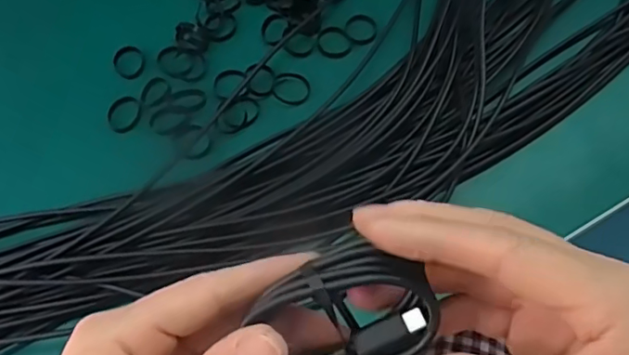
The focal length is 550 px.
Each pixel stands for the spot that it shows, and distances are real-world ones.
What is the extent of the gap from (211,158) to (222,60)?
8.7 centimetres

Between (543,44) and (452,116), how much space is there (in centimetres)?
10.5

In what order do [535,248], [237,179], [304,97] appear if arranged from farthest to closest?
1. [304,97]
2. [237,179]
3. [535,248]

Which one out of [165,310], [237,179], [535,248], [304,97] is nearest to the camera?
[535,248]

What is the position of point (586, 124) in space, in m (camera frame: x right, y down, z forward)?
(0.205, -0.039, 0.414)

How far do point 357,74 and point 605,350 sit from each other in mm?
261

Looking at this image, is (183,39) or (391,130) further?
(183,39)

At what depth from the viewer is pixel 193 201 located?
1.107 feet

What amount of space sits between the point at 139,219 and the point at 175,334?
5.63 inches

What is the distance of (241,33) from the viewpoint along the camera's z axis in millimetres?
421

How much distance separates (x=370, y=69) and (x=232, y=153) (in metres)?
0.12

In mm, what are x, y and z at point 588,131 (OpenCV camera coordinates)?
(203, -34, 408)

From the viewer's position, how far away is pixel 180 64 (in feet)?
1.34

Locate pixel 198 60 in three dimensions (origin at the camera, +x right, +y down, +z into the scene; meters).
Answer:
(-0.086, -0.087, 0.411)

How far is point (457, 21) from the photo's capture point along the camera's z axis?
1.286ft

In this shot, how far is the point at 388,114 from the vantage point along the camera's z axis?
36.8cm

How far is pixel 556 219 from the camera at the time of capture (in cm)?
35.3

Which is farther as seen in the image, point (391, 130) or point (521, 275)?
point (391, 130)

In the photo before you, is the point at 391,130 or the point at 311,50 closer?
the point at 391,130

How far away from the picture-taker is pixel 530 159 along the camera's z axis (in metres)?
0.40

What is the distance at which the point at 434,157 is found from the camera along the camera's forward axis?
347mm

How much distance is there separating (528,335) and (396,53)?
237mm

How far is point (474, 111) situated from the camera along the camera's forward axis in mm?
353
